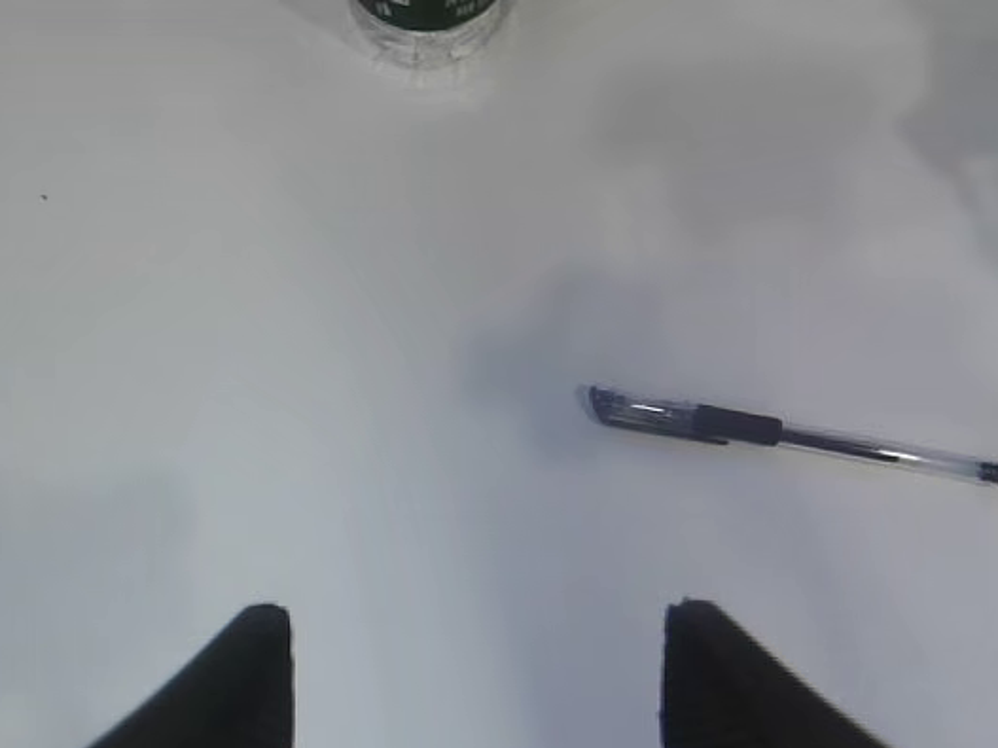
(1) For alignment with the bottle, is a left correction of the hand required? Write 1 for yes and 0 for no.
Solution: 1
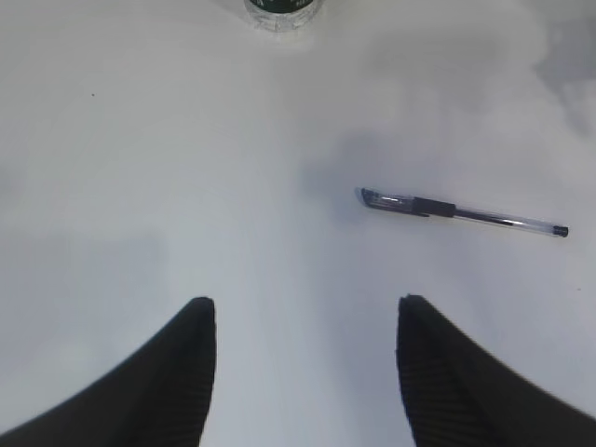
(2) For alignment with the pen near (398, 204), is a left correction of the hand required? Write 1 for yes and 0 for no.
Solution: 0
